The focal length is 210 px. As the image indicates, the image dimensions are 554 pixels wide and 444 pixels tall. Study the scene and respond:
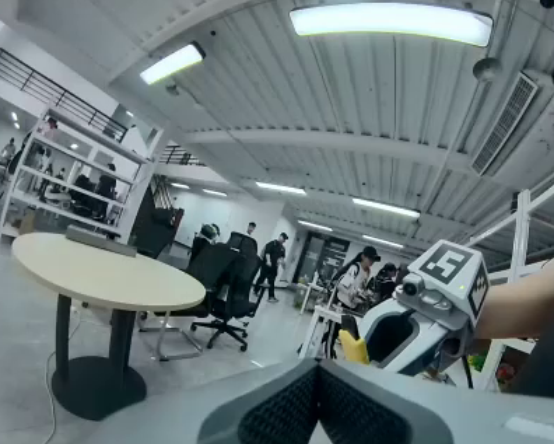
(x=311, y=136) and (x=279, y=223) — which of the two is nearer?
(x=311, y=136)

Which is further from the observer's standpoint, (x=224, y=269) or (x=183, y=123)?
(x=183, y=123)

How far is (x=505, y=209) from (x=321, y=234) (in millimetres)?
4143

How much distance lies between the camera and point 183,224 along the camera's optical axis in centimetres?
681.8

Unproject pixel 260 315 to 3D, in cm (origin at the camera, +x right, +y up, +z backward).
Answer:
(-31.9, -163.0, -350.2)

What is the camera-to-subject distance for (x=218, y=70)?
2.426 m

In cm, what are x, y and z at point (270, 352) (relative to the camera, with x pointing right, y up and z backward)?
(-11.3, -145.5, -212.3)

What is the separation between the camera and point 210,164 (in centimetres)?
521.8

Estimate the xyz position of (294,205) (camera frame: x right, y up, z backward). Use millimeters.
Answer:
(460, 456, -5697)

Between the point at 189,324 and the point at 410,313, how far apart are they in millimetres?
2661

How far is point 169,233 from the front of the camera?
2.166m

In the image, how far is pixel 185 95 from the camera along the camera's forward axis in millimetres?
3173

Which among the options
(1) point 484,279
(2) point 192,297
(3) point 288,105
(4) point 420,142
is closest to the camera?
(1) point 484,279

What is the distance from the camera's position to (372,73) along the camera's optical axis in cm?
166.8

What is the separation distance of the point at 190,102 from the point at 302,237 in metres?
3.965

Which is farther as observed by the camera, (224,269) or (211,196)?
(211,196)

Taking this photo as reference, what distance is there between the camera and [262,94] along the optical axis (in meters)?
2.610

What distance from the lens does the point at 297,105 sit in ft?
8.429

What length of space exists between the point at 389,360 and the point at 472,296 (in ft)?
0.373

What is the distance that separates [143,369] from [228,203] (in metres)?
5.294

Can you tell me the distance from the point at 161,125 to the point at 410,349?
16.308 ft

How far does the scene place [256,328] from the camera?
2.795 metres

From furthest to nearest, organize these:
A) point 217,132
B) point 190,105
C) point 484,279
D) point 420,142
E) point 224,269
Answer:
point 217,132, point 190,105, point 420,142, point 224,269, point 484,279
